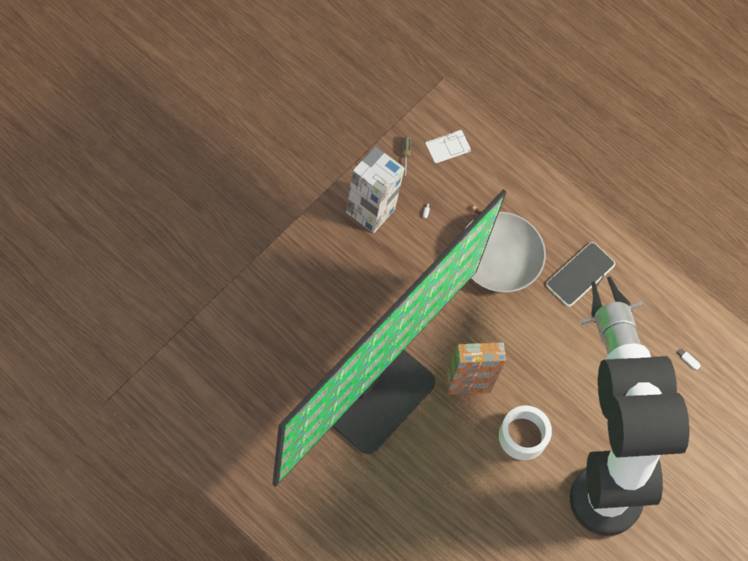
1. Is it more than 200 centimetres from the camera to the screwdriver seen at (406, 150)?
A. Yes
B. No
A
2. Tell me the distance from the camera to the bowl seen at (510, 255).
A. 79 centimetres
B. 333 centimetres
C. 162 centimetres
B
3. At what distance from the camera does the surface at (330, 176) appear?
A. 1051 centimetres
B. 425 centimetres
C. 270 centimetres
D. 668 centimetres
B
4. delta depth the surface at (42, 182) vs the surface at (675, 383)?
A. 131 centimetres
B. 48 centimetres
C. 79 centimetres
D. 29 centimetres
A
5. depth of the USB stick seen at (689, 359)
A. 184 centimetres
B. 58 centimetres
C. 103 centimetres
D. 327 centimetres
D
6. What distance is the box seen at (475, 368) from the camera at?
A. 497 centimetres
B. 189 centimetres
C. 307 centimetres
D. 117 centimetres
C
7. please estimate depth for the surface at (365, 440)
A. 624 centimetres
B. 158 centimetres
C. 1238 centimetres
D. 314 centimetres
D
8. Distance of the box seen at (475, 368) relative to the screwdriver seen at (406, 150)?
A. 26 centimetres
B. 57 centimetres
B
